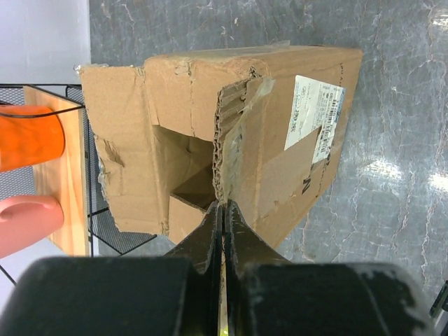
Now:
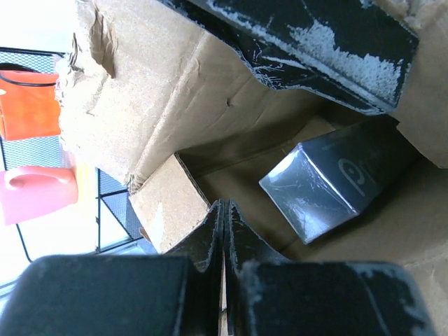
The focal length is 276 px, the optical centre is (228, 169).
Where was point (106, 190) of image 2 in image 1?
[93, 209]
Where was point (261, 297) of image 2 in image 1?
on the gripper
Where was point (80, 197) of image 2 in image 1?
[67, 221]
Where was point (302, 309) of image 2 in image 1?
on the gripper
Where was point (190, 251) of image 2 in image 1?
on the gripper
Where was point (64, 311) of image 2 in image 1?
on the gripper
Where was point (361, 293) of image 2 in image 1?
on the gripper
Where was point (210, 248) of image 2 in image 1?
on the gripper
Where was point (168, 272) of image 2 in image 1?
on the gripper
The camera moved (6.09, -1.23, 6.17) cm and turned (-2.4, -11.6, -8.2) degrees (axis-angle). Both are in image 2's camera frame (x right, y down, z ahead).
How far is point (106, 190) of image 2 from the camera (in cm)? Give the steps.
Same point in image 1: (93, 209)
Lens distortion: small
With the camera's turn undone = (93, 209) rotated by (2.4, 11.6, 8.2) degrees = (154, 180)
Shift in x = 154 − 106 = 48 px
Pixels from centre = 154 − 228 = -74 px
Depth = (focal length × move right − pixels from centre × move ahead) ÷ shift = (276 × 6.09 − (-74) × 6.17) ÷ 48 = (1680.84 − (-456.58)) ÷ 48 = 2137.42 ÷ 48 = 44.5 cm
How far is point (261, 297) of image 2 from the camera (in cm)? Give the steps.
Same point in image 1: it moves with the camera, so can't triangulate
Depth by eye ≈ 3.1 cm
